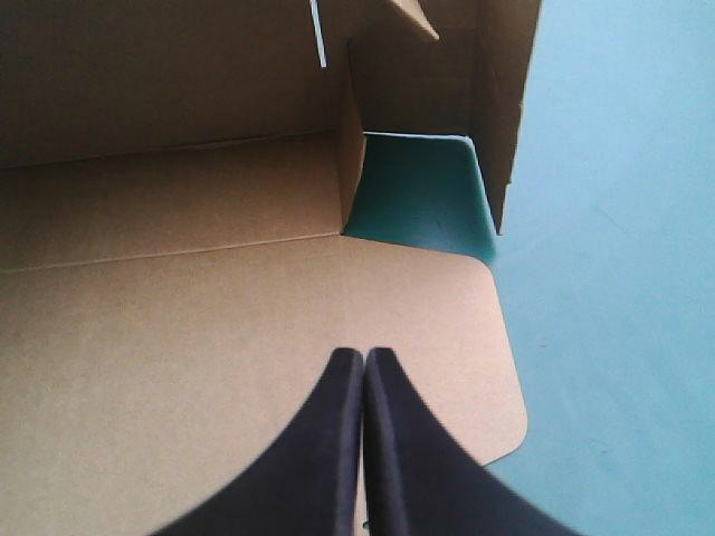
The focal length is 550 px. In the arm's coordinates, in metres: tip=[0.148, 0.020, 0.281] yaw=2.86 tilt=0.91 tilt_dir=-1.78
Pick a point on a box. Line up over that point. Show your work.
Box: pixel (182, 147)
Spot straight below the gripper: (388, 498)
Error right in the image ≈ -0.157 m
Error up in the image ≈ 0.247 m
Image right, in the arm's axes = (cos(yaw), sin(yaw)) = (cos(2.86), sin(2.86)) = (-0.961, 0.278)
Image up, in the arm's axes = (-sin(yaw), cos(yaw)) = (-0.278, -0.961)
Move = error right × image right + error up × image up = -0.157 × (-0.961, 0.278) + 0.247 × (-0.278, -0.961) = (0.082, -0.281) m
Target = tip + move = (0.148, 0.020) + (0.082, -0.281) = (0.230, -0.261) m
Length of the move = √(0.082² + (-0.281)²) = 0.293 m
Already lined up (within 0.02 m)? 0.293 ≥ 0.02, so no
